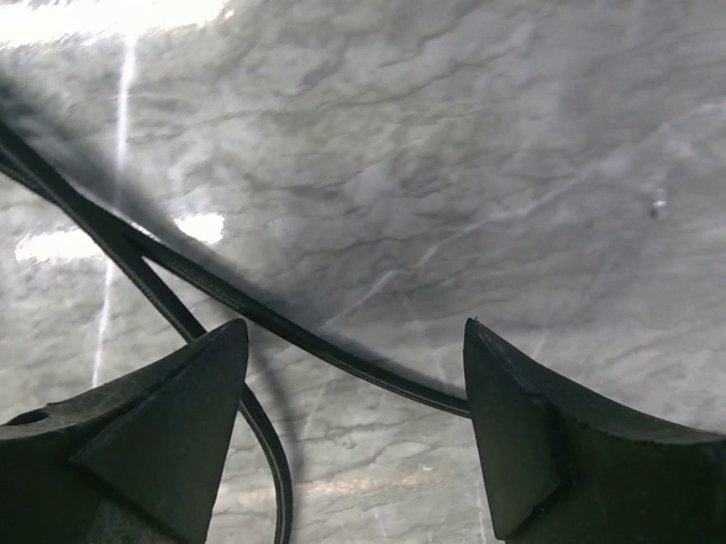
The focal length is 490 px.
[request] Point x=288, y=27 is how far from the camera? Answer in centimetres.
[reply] 12.2 cm
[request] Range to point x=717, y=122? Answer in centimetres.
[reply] 13.6 cm
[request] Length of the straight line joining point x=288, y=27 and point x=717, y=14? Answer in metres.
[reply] 0.111 m
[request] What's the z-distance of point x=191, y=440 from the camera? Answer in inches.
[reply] 4.1 in
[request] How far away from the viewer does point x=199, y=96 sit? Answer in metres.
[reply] 0.128 m
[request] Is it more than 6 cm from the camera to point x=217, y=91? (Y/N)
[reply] Y
